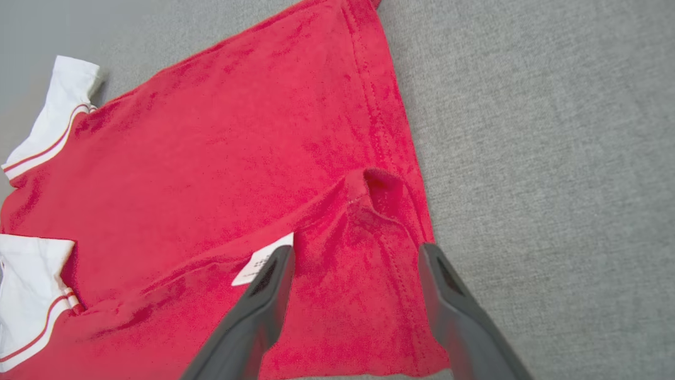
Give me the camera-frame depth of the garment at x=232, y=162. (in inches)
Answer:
8 inches
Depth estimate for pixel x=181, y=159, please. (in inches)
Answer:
9 inches
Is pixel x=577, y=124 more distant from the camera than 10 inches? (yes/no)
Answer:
no
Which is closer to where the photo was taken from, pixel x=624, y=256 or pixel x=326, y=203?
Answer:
pixel x=624, y=256
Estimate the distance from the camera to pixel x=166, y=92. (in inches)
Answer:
10 inches
